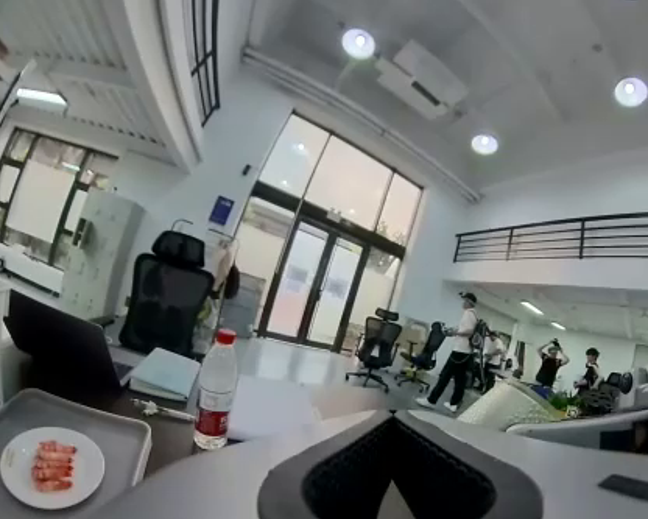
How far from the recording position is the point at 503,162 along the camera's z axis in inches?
174.92

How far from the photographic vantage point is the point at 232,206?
3972 millimetres

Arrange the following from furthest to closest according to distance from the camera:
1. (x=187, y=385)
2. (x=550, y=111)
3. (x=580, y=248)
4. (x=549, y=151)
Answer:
(x=549, y=151) → (x=550, y=111) → (x=580, y=248) → (x=187, y=385)

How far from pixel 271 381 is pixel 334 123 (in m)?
5.175

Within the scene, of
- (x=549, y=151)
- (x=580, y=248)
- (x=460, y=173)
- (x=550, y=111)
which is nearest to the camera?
(x=580, y=248)

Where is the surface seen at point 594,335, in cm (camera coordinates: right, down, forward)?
(688.2, 178.3, 332.8)

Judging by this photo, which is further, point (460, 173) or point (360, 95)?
point (460, 173)

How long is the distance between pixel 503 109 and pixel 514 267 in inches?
126.24

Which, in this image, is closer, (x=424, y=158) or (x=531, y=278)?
(x=531, y=278)

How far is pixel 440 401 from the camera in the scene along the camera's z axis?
109.93 inches

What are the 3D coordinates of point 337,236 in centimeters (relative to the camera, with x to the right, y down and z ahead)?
(25.5, -47.1, 478.7)

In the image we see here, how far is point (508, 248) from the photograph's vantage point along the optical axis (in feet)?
12.489

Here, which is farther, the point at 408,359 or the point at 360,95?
the point at 360,95

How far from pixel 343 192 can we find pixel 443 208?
8.154 feet

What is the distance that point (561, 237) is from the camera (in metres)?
2.828

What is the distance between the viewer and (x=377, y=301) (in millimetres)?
4901

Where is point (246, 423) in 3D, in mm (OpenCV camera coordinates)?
(-188, 346, 453)

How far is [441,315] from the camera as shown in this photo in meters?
4.982

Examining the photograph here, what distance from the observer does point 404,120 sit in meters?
4.690

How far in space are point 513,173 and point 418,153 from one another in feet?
7.646

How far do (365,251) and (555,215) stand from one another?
389.8 centimetres

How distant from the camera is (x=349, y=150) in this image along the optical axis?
16.545ft

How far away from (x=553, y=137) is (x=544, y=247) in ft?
7.904
